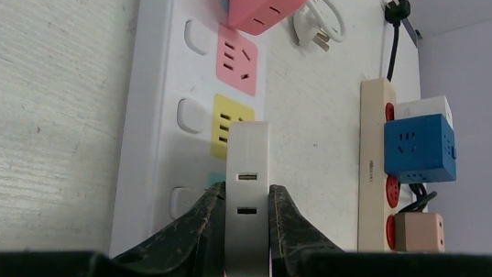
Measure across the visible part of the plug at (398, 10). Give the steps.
True span ≈ 3.8 cm
Opposite edges: (384, 8), (410, 12)
Span in the image = √((410 − 384)² + (12 − 8)²) = 26 px
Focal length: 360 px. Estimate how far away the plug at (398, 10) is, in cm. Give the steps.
Depth = focal length × true span ÷ span in the image = 360 × 3.8 ÷ 26 = 52.6 cm
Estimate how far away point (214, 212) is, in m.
0.113
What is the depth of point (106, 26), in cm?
17.5
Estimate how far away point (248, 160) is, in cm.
13.7
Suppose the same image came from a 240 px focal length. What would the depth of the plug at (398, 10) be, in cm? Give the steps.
Depth = focal length × true span ÷ span in the image = 240 × 3.8 ÷ 26 = 35.1 cm
